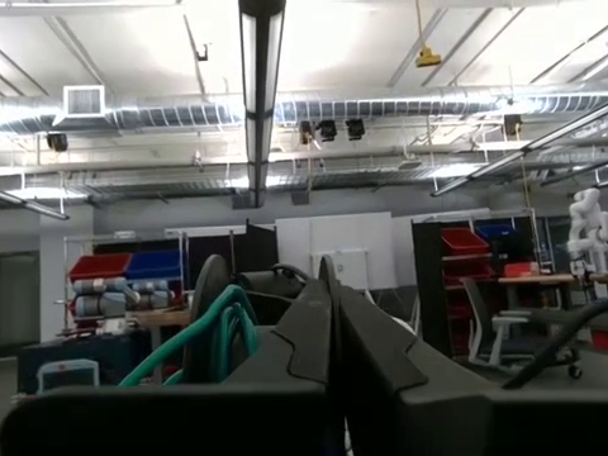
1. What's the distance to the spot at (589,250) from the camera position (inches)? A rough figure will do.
Approx. 112 in.
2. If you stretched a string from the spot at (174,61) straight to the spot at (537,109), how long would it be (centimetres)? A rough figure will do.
Approx. 344 cm.
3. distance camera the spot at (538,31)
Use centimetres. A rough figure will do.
Approx. 338 cm.
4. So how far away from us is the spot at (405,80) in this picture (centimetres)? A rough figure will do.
Approx. 388 cm.
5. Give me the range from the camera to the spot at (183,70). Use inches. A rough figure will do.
Approx. 139 in.
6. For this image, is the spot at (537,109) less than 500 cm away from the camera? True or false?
True.
